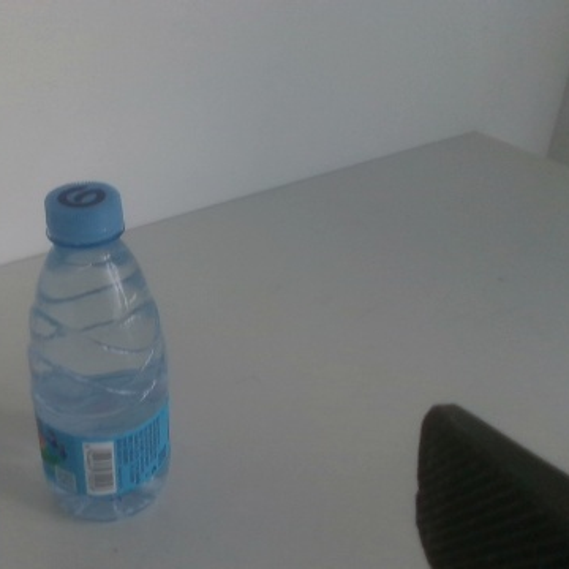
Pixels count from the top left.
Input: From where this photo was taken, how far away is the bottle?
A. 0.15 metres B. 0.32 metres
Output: B
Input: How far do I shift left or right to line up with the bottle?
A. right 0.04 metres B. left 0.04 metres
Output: B
